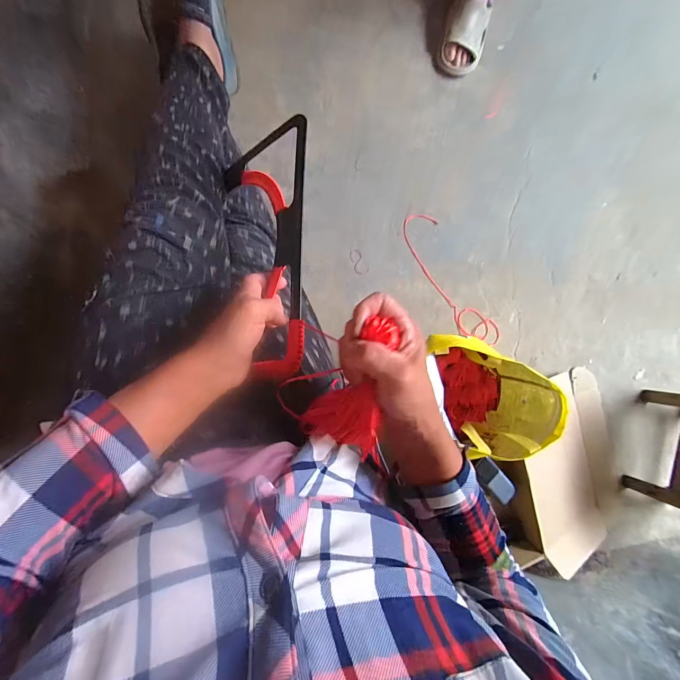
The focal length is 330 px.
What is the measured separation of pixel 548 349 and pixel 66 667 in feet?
3.248

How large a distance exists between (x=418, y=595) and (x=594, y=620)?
0.732 metres

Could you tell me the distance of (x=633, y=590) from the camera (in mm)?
740

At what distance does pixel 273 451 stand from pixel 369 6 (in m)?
0.966

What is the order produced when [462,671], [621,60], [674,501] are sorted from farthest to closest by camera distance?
[621,60] → [674,501] → [462,671]

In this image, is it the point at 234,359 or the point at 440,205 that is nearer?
the point at 234,359

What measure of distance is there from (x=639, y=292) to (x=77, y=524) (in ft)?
4.153

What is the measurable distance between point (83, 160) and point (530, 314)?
3.619ft

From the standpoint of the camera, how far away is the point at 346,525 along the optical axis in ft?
0.855

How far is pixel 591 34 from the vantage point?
40.95 inches

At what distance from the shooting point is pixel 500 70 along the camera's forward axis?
2.754 ft

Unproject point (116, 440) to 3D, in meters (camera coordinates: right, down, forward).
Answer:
(-0.173, 0.078, 0.253)

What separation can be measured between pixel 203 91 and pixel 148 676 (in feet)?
2.243

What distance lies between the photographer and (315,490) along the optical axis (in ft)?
0.989

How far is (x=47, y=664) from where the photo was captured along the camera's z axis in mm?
166

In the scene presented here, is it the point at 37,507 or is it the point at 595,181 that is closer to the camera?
the point at 37,507

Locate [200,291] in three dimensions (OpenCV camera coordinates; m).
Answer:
(-0.176, -0.061, 0.414)

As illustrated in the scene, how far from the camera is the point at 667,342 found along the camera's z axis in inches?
36.96

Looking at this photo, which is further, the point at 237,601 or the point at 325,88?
the point at 325,88

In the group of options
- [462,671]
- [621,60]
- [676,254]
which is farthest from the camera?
[621,60]

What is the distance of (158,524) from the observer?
0.239m

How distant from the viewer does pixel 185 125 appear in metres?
0.485

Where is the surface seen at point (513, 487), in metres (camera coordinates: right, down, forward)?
(0.413, 0.350, 0.776)
